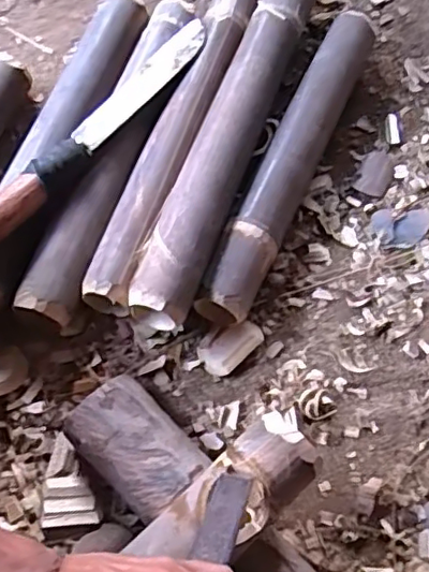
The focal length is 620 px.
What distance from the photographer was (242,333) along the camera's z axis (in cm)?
58.0

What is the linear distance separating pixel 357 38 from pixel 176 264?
0.345m

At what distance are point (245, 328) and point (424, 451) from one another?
0.192m

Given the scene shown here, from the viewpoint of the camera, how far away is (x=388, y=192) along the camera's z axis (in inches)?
25.96

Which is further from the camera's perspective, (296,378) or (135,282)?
(296,378)

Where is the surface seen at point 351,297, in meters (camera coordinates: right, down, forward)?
(0.133, 0.012, 0.603)

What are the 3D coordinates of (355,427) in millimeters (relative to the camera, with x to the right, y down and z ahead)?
(125, 126, 550)

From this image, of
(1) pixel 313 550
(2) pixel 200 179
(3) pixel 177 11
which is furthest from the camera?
(3) pixel 177 11

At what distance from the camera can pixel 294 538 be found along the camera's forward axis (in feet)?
1.686

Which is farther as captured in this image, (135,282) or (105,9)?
(105,9)

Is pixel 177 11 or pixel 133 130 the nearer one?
pixel 133 130

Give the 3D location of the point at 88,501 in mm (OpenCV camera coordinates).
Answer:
(-106, 182, 526)

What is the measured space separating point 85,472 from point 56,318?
0.137 metres

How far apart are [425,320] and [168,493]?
29.0 centimetres

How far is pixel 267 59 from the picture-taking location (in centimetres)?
64.2

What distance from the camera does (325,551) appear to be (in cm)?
51.4

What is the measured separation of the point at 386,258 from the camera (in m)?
0.619

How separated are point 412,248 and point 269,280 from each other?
14.9cm

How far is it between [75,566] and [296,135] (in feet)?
1.488

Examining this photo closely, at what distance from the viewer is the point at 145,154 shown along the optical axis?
0.612 metres

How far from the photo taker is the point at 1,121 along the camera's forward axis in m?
0.662

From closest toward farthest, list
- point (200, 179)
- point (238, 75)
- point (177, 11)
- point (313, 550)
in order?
point (313, 550)
point (200, 179)
point (238, 75)
point (177, 11)

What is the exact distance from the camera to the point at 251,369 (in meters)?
0.575
